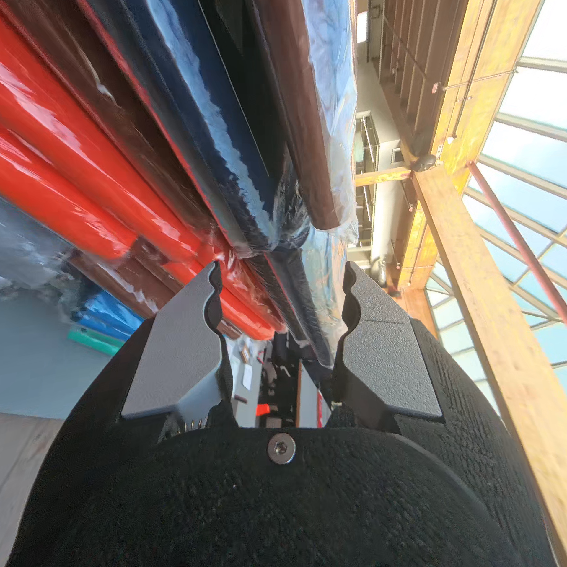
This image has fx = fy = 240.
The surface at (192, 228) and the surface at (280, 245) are 8.9 cm apart.
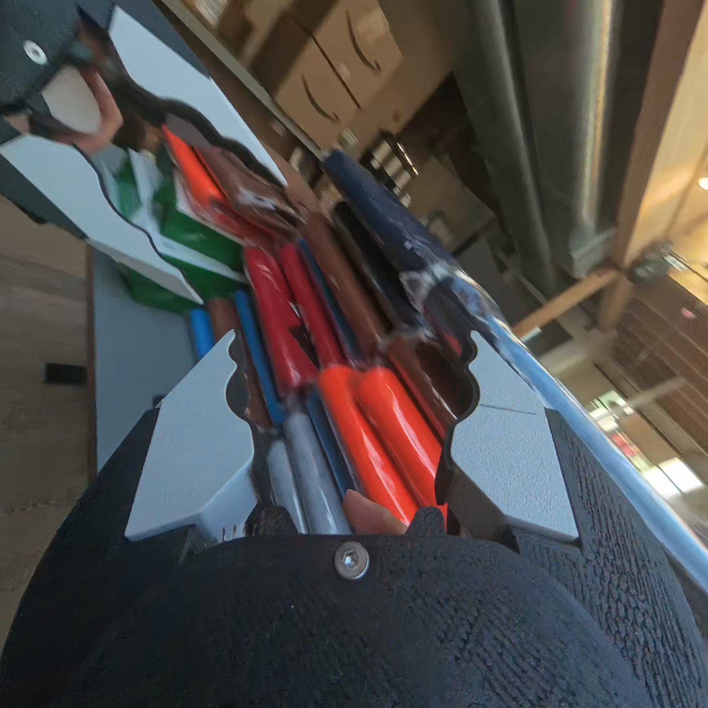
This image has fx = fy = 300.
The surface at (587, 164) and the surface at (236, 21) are 301.4 cm apart.
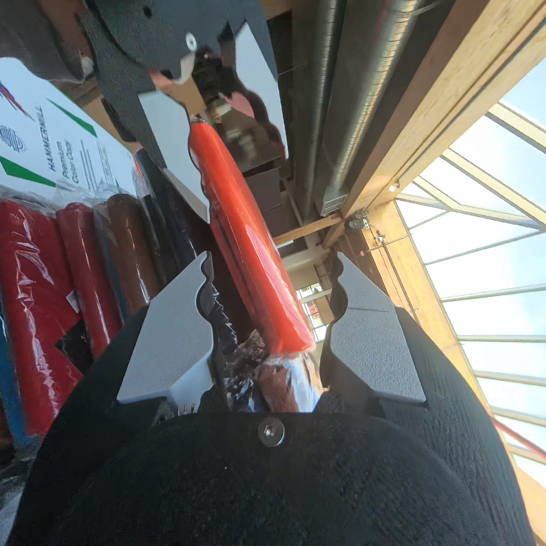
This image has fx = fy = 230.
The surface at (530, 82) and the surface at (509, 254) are 251.4 cm apart.
